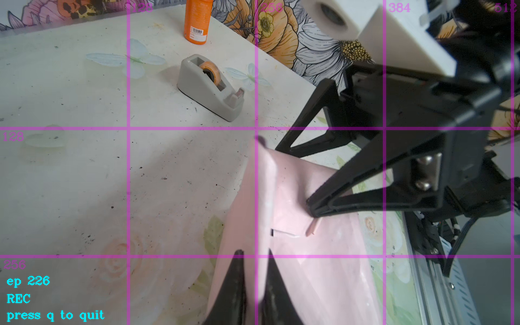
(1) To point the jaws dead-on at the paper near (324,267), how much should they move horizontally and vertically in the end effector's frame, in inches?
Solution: Jog 1.8 inches to the right and 0.8 inches down.
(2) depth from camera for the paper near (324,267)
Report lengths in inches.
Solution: 4.4 inches.
